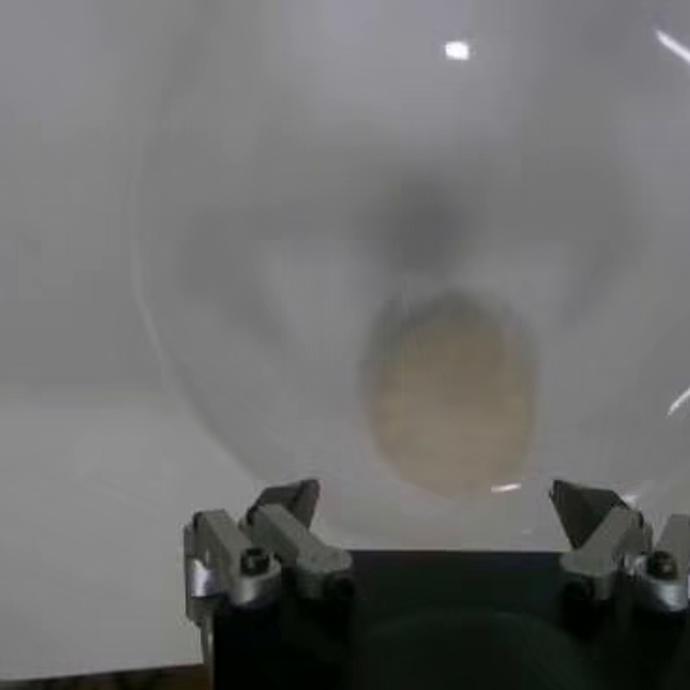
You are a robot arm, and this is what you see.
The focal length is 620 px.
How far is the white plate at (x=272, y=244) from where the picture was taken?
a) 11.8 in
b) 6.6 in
a) 11.8 in
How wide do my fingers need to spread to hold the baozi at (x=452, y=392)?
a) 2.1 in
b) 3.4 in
b) 3.4 in
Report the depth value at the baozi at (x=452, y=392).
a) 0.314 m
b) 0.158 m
a) 0.314 m
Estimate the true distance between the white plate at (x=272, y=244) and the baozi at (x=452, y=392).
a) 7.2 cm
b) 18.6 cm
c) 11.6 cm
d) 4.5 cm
c) 11.6 cm
